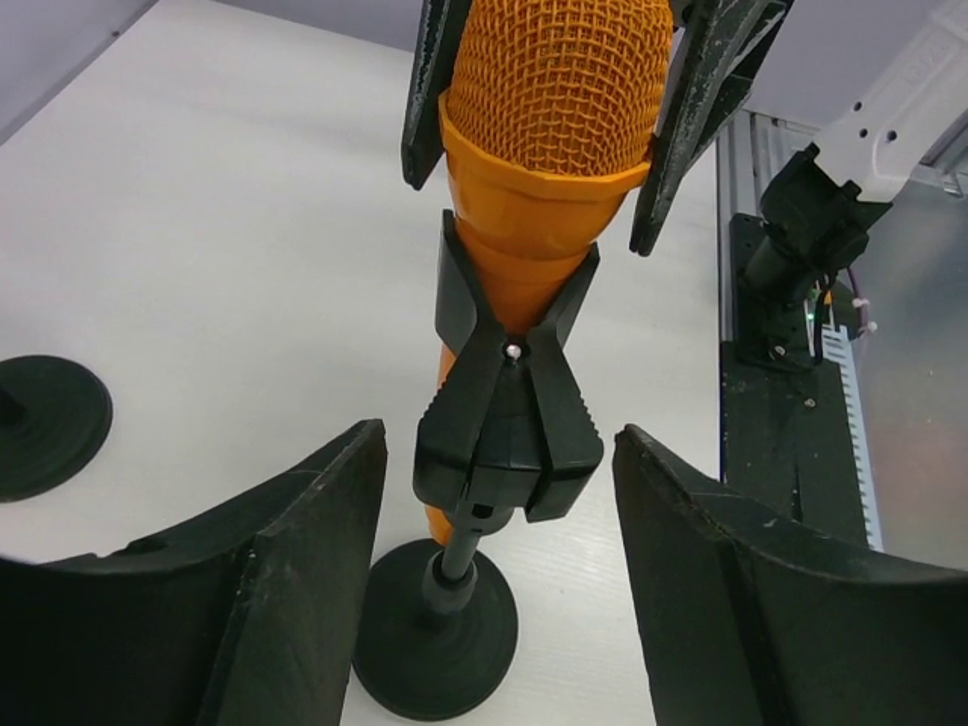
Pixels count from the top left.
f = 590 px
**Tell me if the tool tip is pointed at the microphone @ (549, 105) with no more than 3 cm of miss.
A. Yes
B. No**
B.

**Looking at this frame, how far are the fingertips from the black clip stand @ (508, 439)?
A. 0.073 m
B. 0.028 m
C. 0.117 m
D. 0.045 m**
B.

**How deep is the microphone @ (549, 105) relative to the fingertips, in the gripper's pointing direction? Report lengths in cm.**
2.5 cm.

